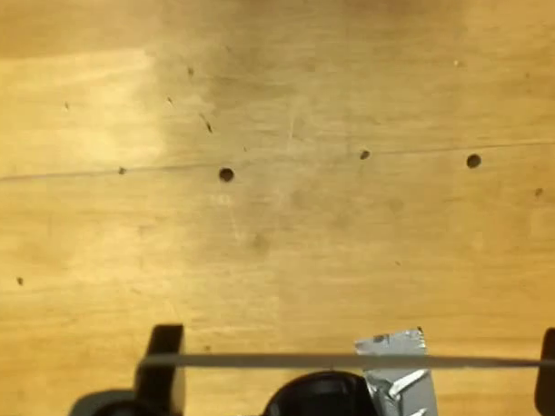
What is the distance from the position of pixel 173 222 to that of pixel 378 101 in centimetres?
15.7

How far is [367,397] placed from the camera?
0.490 m

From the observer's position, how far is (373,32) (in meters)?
0.411

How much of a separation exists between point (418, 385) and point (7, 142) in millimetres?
340

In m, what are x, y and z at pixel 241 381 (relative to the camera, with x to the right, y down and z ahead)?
(-0.028, 0.133, 0.500)

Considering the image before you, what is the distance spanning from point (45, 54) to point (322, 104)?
0.574 ft

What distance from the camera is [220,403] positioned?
1.665ft

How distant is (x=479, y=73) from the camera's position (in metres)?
0.421

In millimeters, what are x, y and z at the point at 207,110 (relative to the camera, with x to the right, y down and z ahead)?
(-45, -62, 427)

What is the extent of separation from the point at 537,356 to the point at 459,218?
5.04 inches

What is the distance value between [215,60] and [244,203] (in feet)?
0.314

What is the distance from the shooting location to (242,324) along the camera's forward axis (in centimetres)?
48.3

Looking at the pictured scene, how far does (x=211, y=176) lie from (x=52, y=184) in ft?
0.355

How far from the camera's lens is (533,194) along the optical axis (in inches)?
17.67

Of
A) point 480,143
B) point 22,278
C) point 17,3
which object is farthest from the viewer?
point 22,278

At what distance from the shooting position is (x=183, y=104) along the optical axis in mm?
426

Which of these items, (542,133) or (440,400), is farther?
(440,400)

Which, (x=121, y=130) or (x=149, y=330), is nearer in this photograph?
(x=121, y=130)

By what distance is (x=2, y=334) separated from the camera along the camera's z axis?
1.598ft

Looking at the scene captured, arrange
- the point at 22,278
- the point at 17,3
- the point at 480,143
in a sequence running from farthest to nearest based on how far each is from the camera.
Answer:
the point at 22,278 > the point at 480,143 > the point at 17,3

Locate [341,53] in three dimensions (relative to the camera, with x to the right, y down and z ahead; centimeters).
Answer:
(3.8, -9.3, 41.5)

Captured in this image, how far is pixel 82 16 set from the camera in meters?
0.406

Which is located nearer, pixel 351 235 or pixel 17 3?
pixel 17 3
